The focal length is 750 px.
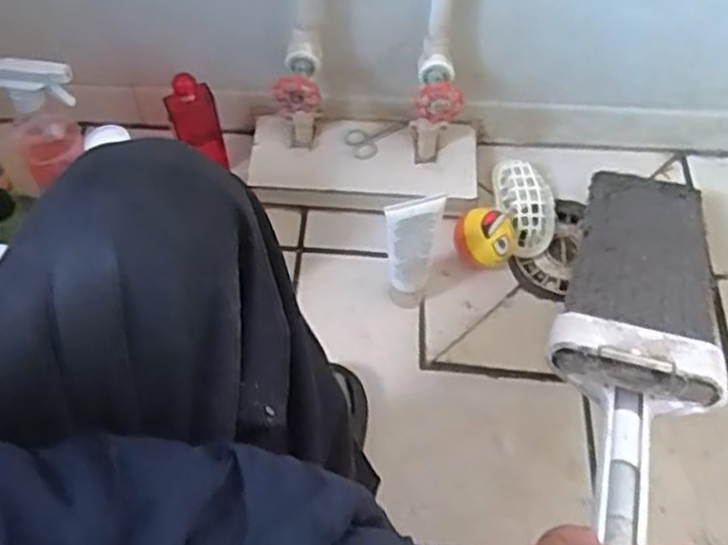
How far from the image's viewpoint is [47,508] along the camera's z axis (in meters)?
0.27

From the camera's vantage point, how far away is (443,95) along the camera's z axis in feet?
2.36

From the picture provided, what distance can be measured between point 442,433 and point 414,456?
0.04 m

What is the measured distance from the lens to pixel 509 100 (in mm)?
863

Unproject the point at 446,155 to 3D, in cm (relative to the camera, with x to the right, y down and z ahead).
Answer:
(9.6, -14.0, 87.6)

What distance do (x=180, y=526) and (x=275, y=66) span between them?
633mm

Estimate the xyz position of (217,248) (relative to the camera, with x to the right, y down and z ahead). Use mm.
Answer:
(-66, -12, 335)

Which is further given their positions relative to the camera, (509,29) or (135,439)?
(509,29)

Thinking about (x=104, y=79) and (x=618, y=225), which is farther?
(x=104, y=79)

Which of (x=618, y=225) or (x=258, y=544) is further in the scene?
(x=618, y=225)

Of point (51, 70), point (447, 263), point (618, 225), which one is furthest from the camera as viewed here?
point (447, 263)

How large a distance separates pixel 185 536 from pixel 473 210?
0.57m

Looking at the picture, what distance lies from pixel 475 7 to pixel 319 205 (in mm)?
283

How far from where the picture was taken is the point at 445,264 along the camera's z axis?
849mm

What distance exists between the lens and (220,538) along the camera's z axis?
1.044 ft

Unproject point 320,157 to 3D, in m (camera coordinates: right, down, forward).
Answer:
(-0.052, -0.138, 0.875)

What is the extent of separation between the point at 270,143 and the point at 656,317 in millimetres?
464

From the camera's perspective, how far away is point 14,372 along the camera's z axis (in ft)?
1.06

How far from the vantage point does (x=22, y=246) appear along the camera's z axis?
12.96 inches

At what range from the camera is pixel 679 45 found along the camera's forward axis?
30.72 inches

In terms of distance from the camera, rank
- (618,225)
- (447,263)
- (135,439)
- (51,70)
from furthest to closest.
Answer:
(447,263) > (618,225) > (51,70) > (135,439)

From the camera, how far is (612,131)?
0.91m

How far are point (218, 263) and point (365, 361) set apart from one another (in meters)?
0.48
